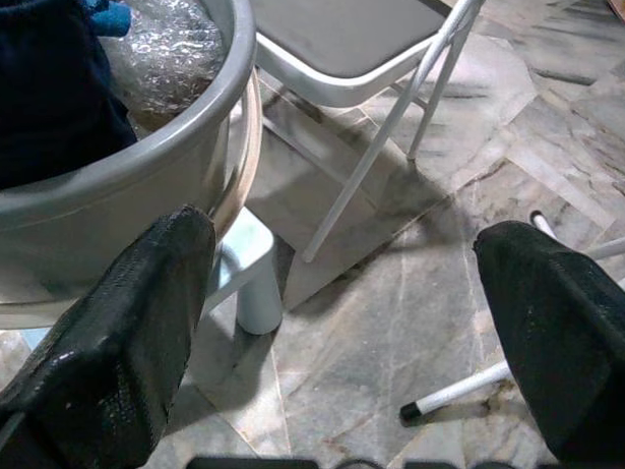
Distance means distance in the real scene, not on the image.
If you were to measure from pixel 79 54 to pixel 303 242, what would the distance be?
66.5cm

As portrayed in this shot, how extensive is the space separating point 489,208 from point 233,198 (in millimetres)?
747

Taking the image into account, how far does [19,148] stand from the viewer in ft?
0.614

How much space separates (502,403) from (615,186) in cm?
65.2

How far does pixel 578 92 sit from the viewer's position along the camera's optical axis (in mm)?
1167

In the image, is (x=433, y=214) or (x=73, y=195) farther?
(x=433, y=214)

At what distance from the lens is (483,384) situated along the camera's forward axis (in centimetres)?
66.4

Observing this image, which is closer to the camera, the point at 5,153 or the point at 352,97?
the point at 5,153

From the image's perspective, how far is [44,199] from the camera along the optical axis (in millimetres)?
174

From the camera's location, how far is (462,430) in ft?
2.267

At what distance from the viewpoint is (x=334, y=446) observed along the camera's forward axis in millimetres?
653

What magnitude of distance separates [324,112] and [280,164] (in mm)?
207

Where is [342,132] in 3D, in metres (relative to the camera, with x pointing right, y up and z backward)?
(0.075, 0.249, -0.988)

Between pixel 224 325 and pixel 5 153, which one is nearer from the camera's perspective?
pixel 5 153

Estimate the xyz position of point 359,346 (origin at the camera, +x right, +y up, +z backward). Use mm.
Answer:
(85, -204, -738)

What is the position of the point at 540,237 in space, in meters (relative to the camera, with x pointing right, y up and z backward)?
(0.048, -0.001, -0.085)

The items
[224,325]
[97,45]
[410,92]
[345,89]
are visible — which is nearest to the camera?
[97,45]

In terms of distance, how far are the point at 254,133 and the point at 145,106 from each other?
11.3cm

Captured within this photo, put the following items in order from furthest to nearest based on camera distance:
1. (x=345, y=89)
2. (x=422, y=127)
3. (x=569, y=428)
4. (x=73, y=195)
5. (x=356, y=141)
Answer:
(x=356, y=141), (x=422, y=127), (x=345, y=89), (x=73, y=195), (x=569, y=428)

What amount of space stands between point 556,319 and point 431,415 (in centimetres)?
71.0

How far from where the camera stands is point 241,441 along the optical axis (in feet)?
2.110

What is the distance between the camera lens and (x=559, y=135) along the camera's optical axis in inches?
41.96

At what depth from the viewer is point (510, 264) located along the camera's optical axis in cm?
8.6
